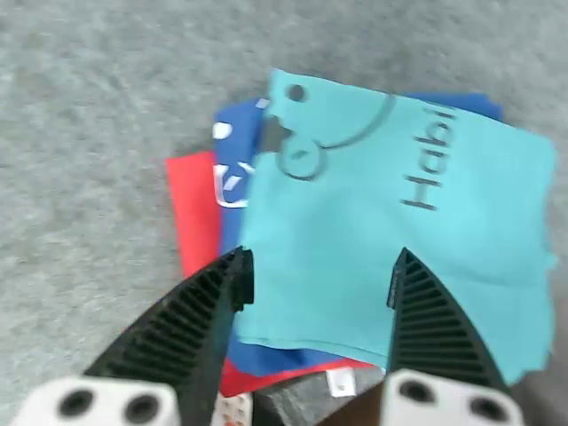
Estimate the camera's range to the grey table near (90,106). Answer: 24.6 cm
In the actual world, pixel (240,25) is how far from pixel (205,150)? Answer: 7.9 cm
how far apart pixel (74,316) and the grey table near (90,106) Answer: 13.4 cm
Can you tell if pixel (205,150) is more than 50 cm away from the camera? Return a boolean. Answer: false
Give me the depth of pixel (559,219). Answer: 29.0 cm
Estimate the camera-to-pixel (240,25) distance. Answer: 24.9 cm
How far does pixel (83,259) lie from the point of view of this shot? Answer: 25.9 cm
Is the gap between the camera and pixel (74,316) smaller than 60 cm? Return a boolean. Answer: true
